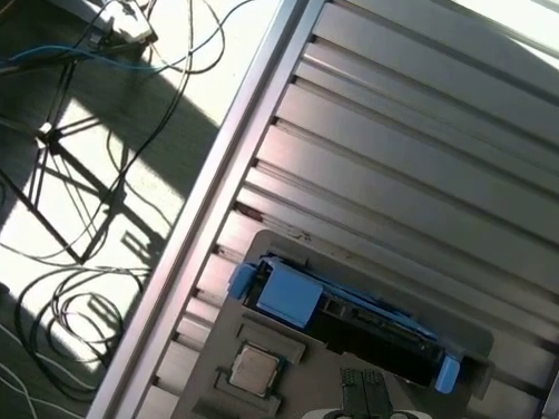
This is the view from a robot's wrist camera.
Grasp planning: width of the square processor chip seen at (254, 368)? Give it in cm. Approx. 3.4 cm.
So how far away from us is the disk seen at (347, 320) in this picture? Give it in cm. Approx. 21.7 cm.
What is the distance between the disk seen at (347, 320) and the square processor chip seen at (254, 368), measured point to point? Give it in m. Approx. 0.162 m.
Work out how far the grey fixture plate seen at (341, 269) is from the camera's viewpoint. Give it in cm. Approx. 36.9 cm.
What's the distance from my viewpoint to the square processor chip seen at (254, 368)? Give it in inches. Approx. 13.7 in.
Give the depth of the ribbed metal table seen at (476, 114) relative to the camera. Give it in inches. Approx. 15.1 in.
